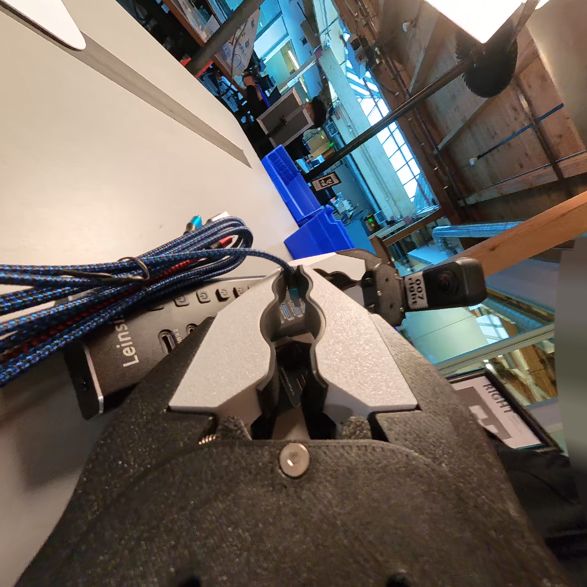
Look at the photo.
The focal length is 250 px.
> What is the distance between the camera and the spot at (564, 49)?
about 144.4 centimeters
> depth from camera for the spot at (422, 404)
about 6.4 centimeters
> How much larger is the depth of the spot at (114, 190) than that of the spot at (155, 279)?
about 5.3 centimeters
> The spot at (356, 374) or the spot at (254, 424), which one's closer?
the spot at (356, 374)
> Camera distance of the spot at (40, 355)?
about 7.5 centimeters
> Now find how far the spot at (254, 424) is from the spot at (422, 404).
about 13.7 centimeters
